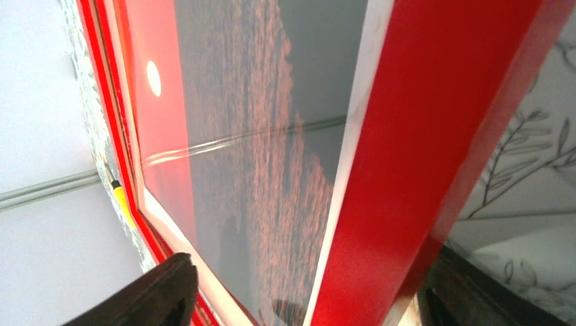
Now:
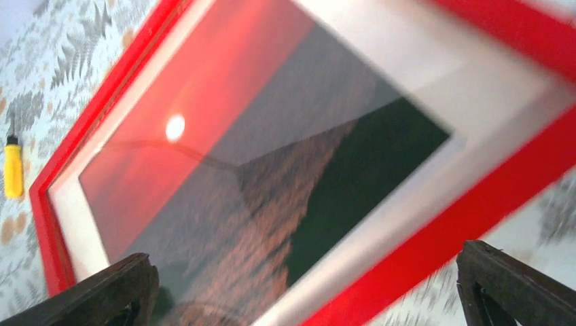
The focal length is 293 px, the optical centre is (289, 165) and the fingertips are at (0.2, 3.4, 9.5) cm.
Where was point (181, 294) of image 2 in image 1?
[246, 253]
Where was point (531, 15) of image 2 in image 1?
out of view
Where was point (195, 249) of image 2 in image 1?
[229, 196]
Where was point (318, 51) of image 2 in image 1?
out of view
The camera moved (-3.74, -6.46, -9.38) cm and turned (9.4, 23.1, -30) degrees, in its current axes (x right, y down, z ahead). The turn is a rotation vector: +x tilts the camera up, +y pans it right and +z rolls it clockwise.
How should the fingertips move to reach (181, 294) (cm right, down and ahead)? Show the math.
Same point in image 1: (246, 253)
Lens distortion: small
Without the rotation = (246, 253) rotated by (-9.4, -23.1, 30) degrees = (40, 251)
Parallax in x = 40 - 181 = -141 px
Pixels from centre = 40 - 289 = -249 px
Depth = (focal length · move right - pixels from centre · move ahead) / parallax = (293 · (-3.74) - (-249) · (-9.38)) / (-141) = (-1095.82 - 2335.62) / (-141) = -3431.44 / (-141) = 24.3 cm
Right of the camera = (x - centre x) · depth / focal length = (181 - 289) · 24.3 / 293 = -9.0 cm
Down from the camera = (y - centre y) · depth / focal length = (294 - 165) · 24.3 / 293 = 10.7 cm
From the fingertips = (right, down, depth) - fingertips = (-9.0, 10.7, 24.3) - (0.2, 3.4, 9.5) = (-9.2, 7.3, 14.8) cm
Would closing now pinch that exact spot? no
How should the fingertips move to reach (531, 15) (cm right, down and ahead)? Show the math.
Same point in image 1: out of view, so can't triangulate
Estimated depth ≈ 15.6 cm
Right of the camera ≈ 13.1 cm
Down from the camera ≈ -8.1 cm
From the fingertips = (right, down, depth) - fingertips = (13.1, -8.1, 15.6) - (0.2, 3.4, 9.5) = (12.9, -11.5, 6.1) cm
Would closing now pinch that exact spot? no
